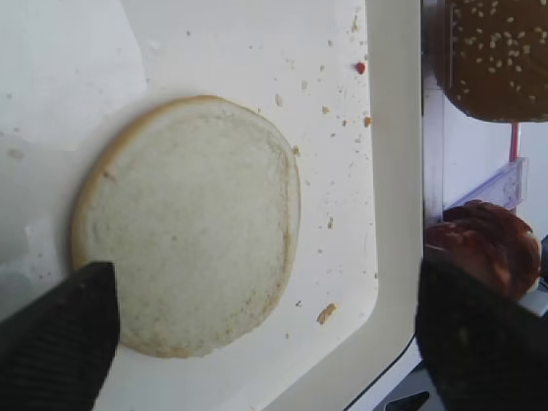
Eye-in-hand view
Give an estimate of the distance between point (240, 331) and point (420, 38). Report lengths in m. Best guess: 0.156 metres.
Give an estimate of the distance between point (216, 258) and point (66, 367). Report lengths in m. Best guess: 0.103 metres.
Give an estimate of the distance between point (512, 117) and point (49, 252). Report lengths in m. Best guess: 0.210 metres.
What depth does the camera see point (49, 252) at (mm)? Approximately 148 millimetres.
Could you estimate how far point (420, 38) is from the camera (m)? That's 0.222 metres.
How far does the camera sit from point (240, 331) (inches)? The camera is 8.4 inches from point (240, 331).
